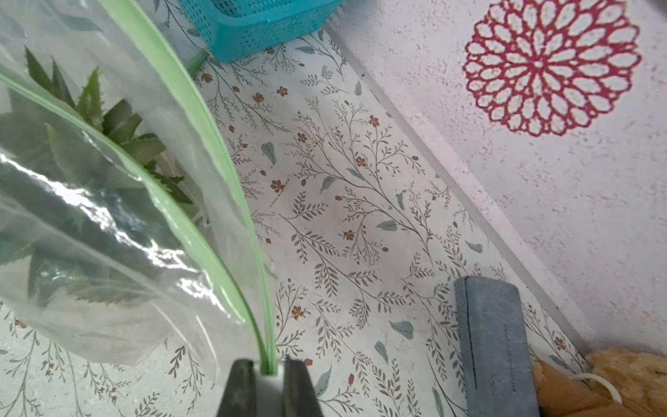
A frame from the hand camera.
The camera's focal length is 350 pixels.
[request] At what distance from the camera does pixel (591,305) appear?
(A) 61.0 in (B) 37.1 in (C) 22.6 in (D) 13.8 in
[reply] (C)
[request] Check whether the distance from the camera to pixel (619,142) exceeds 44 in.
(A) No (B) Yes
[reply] (A)
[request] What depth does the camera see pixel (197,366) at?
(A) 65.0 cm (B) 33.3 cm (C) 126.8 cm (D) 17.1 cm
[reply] (B)
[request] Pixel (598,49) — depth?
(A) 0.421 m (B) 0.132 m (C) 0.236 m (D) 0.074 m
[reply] (A)
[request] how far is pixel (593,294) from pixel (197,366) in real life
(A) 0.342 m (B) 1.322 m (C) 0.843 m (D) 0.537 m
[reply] (D)
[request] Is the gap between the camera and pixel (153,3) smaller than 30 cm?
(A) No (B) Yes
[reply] (A)
